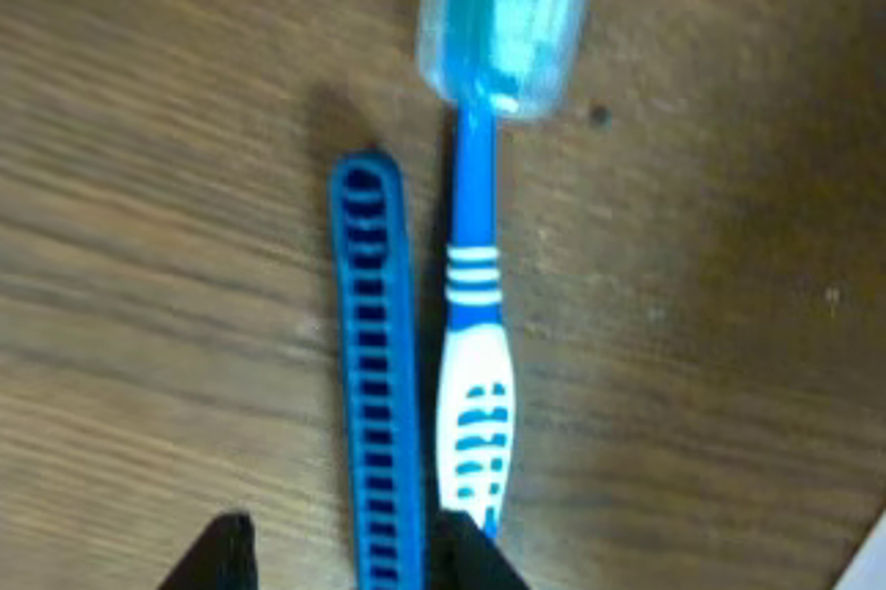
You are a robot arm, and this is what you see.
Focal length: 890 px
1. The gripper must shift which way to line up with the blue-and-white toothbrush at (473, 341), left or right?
Right.
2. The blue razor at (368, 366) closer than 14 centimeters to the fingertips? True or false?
True.
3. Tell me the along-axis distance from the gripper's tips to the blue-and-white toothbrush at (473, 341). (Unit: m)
0.058 meters.
